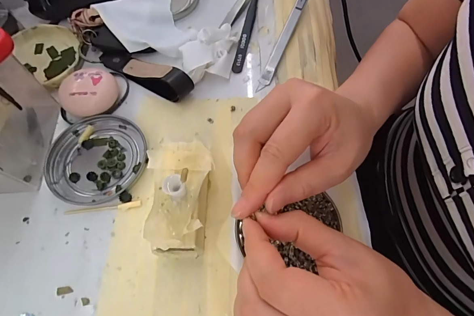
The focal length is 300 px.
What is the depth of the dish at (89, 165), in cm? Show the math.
Edges: (45, 161), (147, 161)
Physical size ~ 8.7 cm
Apparent size = 147 - 45 = 102 px
Distance = focal length * physical size / apparent size = 300 * 8.7 / 102 = 25.6 cm
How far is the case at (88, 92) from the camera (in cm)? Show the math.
Edges: (57, 92), (119, 92)
Physical size ~ 5.6 cm
Apparent size = 119 - 57 = 62 px
Distance = focal length * physical size / apparent size = 300 * 5.6 / 62 = 27.1 cm
